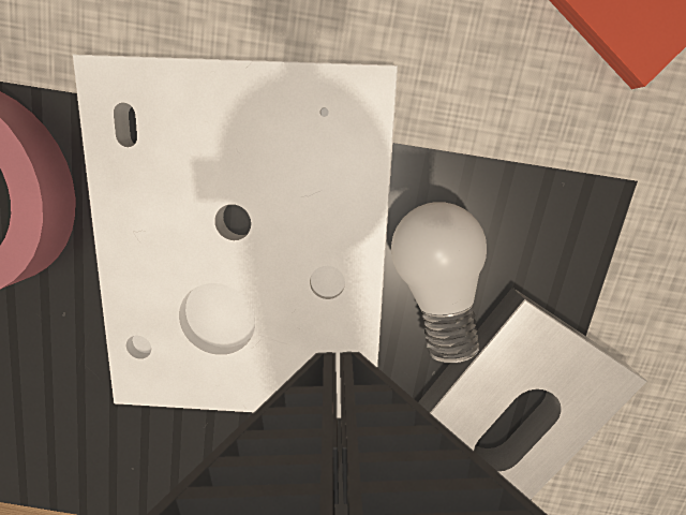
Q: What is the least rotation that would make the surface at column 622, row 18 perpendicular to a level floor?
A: 90 deg
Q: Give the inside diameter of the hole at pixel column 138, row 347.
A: 1.4 cm
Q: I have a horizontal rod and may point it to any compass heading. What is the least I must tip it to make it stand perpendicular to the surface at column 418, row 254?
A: 58 deg
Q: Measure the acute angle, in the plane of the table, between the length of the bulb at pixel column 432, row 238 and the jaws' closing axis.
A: 79 deg
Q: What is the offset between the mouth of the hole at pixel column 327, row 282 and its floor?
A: 0.4 cm
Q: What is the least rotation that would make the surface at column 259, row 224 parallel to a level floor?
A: 0 deg
